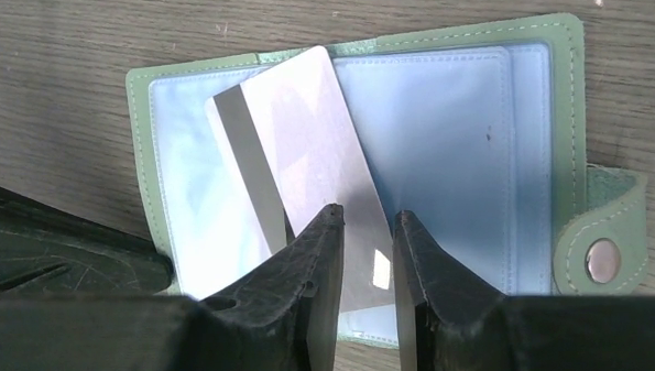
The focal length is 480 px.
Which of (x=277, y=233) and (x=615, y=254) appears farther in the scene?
(x=277, y=233)

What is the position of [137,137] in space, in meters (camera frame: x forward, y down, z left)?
(0.196, -0.019, 0.075)

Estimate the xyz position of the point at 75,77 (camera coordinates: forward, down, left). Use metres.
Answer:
(0.212, -0.046, 0.107)

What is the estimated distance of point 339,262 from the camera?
0.15 m

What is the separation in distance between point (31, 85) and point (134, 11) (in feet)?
0.24

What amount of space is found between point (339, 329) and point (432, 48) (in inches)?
3.96

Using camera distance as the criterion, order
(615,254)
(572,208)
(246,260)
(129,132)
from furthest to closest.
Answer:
(129,132), (246,260), (572,208), (615,254)

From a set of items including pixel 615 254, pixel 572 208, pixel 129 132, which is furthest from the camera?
pixel 129 132

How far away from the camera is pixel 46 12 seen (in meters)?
0.21

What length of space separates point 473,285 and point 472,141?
0.206 feet

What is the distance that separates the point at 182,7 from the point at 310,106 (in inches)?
2.59

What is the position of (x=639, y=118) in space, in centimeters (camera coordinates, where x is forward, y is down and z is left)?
(11.9, -1.8, -8.4)

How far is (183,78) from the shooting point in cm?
18.2

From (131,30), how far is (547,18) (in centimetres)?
15.4

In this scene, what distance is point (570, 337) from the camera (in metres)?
0.03

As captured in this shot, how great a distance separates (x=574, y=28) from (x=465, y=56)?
1.19 inches

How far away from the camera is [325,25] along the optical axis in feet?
0.51

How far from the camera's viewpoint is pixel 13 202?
7.06 inches

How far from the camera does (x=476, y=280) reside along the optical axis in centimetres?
8.9

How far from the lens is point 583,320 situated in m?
0.03

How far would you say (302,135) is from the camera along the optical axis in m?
0.16

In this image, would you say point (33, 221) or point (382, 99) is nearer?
point (382, 99)

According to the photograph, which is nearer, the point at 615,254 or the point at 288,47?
the point at 615,254
